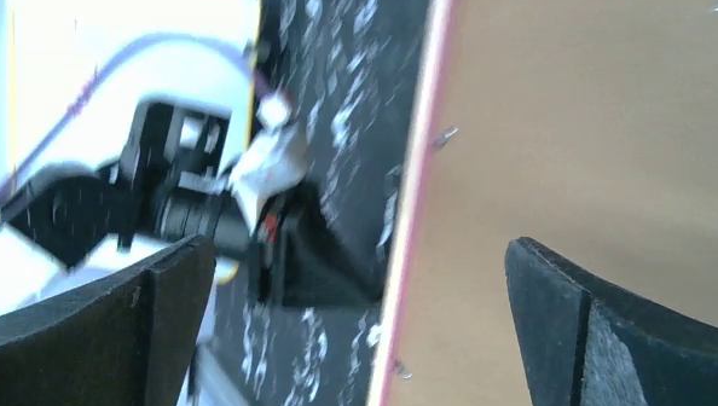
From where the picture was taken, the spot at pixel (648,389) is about 7.0 cm away.
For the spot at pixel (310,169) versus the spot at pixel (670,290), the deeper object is the spot at pixel (310,169).
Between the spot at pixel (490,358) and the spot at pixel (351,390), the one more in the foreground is the spot at pixel (490,358).
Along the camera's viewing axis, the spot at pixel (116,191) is 38.3 cm out.
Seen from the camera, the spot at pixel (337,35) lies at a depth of 50.4 cm.
